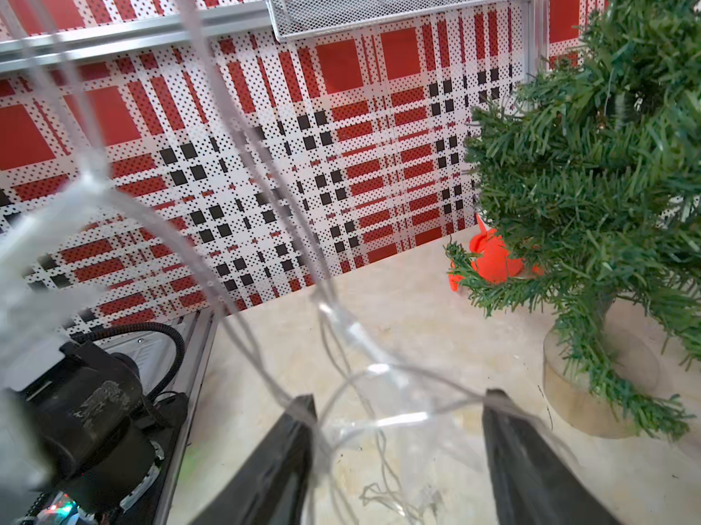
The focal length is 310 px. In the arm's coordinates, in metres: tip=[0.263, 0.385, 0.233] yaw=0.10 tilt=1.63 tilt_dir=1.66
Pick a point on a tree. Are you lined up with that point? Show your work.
Tree: at (635, 191)
Where the gripper would land if lowered straight down: below the image
Gap right in the image ≈ 0.139 m
Gap up in the image ≈ 0.108 m
Image right, in the arm's axes = (cos(yaw), sin(yaw)) = (cos(0.10), sin(0.10)) = (0.995, 0.100)
Image up, in the arm's axes = (-sin(yaw), cos(yaw)) = (-0.100, 0.995)
Move = gap right · image right + gap up · image up = 0.139 · (0.995, 0.100) + 0.108 · (-0.100, 0.995) = (0.128, 0.121) m
New position = tip + move = (0.263, 0.385) + (0.128, 0.121) = (0.391, 0.506) m
Distance to move = √(0.128² + 0.121²) = 0.176 m
Lined up (within 0.02 m)? 0.176 ≥ 0.02, so no
